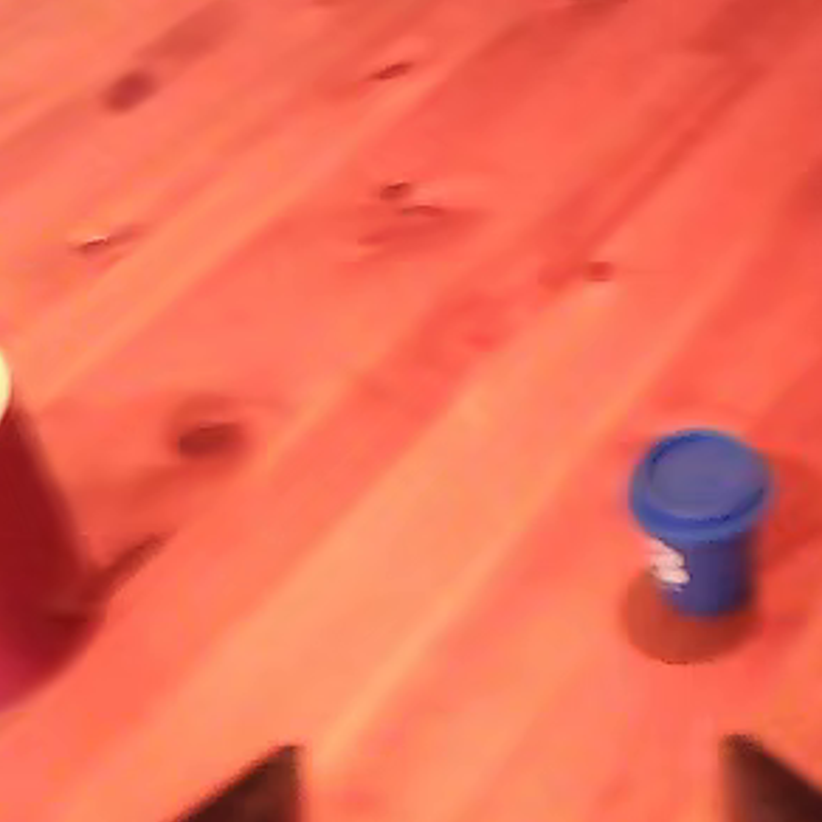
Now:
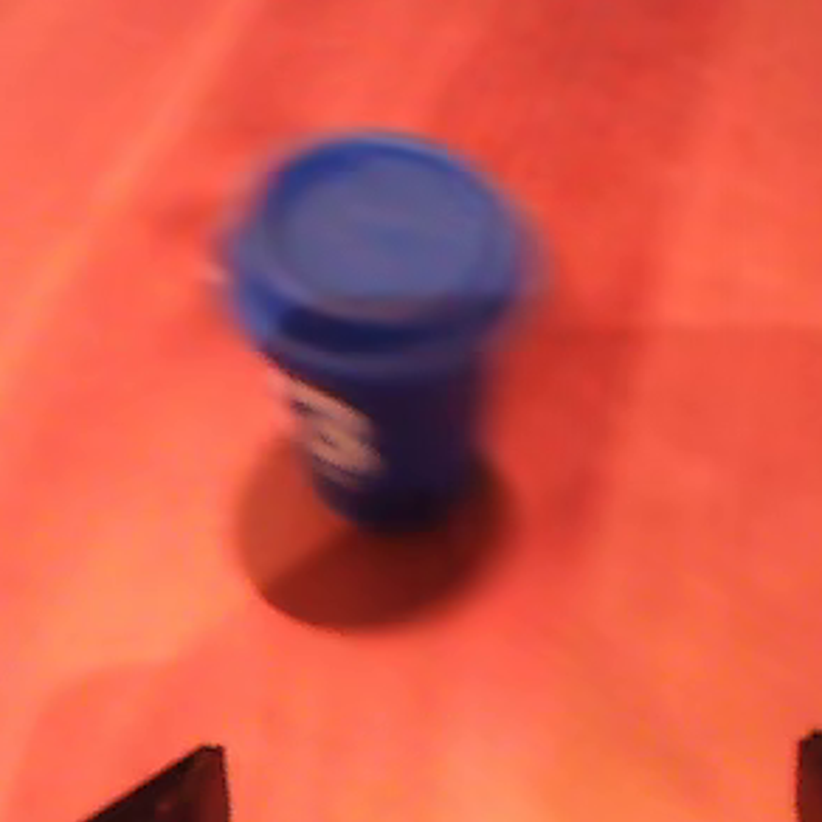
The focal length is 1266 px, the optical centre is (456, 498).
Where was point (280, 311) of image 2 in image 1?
[644, 507]
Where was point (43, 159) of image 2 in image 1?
[564, 408]
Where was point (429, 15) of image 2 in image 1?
[794, 337]
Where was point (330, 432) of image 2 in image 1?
[665, 565]
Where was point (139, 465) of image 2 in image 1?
[581, 569]
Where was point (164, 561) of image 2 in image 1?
[584, 615]
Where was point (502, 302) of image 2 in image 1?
[740, 513]
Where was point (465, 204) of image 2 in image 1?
[735, 466]
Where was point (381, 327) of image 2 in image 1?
[681, 518]
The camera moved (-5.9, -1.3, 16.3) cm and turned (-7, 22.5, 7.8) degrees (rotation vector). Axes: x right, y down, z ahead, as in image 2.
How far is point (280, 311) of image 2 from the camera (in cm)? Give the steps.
Same point in image 1: (644, 507)
Lens distortion: small
With the camera's turn undone = (644, 507) rotated by (7, -22.5, -7.8) degrees = (128, 357)
Parallax in x = 128 - 280 = -152 px
Pixels from centre = 128 - 456 = -328 px
Depth = (focal length * move right - pixels from centre * move ahead) / parallax = (1266 * (-5.9) - (-328) * 16.3) / (-152) = (-7469.4 - (-5346.4)) / (-152) = -2123 / (-152) = 14.0 cm
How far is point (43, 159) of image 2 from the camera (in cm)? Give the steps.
Same point in image 1: (564, 408)
Lens distortion: small
With the camera's turn undone = (564, 408) rotated by (7, -22.5, -7.8) degrees = (26, 262)
Parallax in y = 262 - 159 = 103 px
Pixels from centre = 262 - 498 = -236 px
Depth = (focal length * move down - pixels from centre * move ahead) / parallax = (1266 * (-1.3) - (-236) * 16.3) / 103 = (-1645.8 - (-3846.8)) / 103 = 2201 / 103 = 21.4 cm
